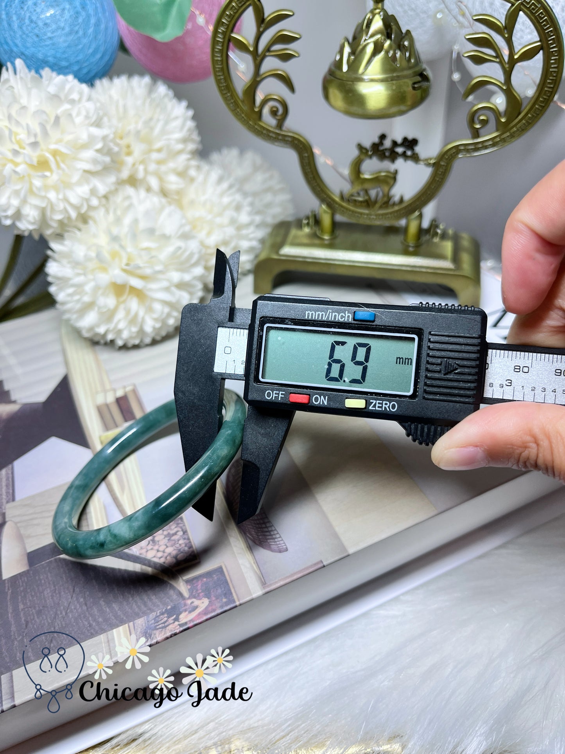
To grasp the brass deer figure, what opening width is needed? Measure in inches. Roughly is fine. Tell me briefly. The brass deer figure: about 1 inch.
Would the white pom pom flower @ x=126, y=270 go between two walls 1 inch apart? Write 1 for yes and 0 for no. 0
Report the depth value at the brass deer figure. Measure in inches. Roughly is fine. Tell me briefly. About 12 inches.
